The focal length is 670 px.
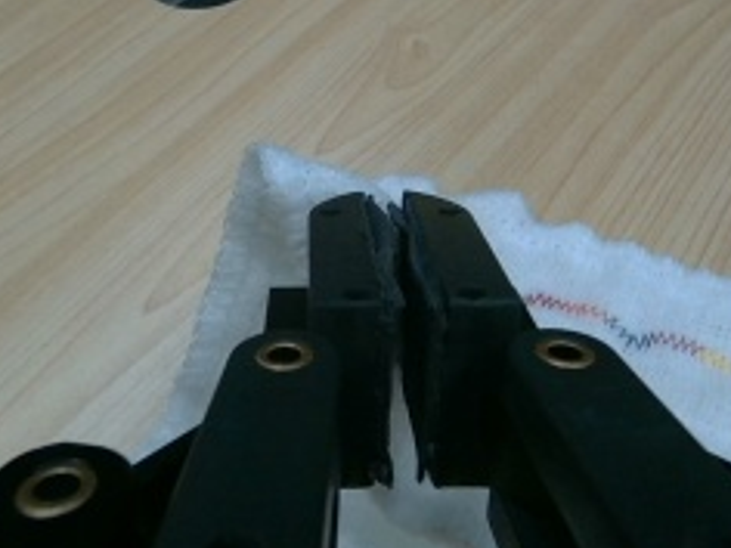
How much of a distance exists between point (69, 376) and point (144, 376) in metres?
0.021

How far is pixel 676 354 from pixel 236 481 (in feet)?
0.535

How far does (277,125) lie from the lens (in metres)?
0.229

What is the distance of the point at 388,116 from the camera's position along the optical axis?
233mm

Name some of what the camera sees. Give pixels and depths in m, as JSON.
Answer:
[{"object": "cloth", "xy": [673, 308], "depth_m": 0.195}]

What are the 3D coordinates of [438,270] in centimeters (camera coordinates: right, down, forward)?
(0.9, 0.0, 8.6)

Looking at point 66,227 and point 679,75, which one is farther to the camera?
point 679,75

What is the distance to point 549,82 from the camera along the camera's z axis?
0.798 ft

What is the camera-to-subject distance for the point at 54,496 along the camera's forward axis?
6.0 centimetres

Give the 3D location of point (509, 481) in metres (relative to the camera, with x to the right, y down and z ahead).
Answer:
(0.017, 0.024, 0.080)

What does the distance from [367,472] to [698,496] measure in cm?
4.1

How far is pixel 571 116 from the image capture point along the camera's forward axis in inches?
9.23

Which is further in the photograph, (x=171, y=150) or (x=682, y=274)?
(x=171, y=150)

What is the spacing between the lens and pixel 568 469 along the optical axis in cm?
6.2

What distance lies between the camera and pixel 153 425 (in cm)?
17.3

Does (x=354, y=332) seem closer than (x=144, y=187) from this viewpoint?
Yes

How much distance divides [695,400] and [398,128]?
123 mm

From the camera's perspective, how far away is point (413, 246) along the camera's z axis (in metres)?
0.098
